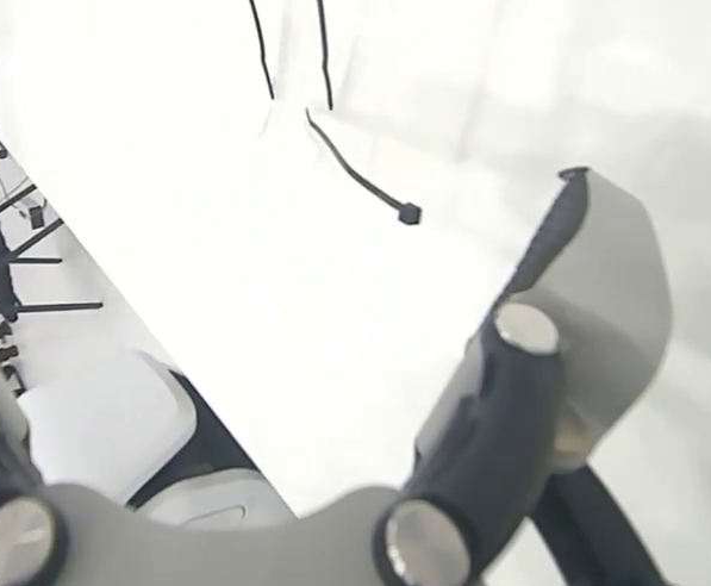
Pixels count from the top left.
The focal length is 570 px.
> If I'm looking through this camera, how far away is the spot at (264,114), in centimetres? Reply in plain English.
The camera is separated from the spot at (264,114) by 22.9 cm.
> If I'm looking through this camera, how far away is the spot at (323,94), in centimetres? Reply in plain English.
The camera is separated from the spot at (323,94) by 20.4 cm.
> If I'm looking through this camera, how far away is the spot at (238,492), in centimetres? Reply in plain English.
The camera is separated from the spot at (238,492) by 63.1 cm.
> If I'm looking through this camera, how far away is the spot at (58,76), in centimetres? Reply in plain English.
The camera is separated from the spot at (58,76) by 36.9 cm.
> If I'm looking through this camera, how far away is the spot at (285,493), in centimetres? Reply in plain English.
The camera is separated from the spot at (285,493) by 31.9 cm.
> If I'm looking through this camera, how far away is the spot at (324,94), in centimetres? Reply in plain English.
The camera is separated from the spot at (324,94) by 20.3 cm.
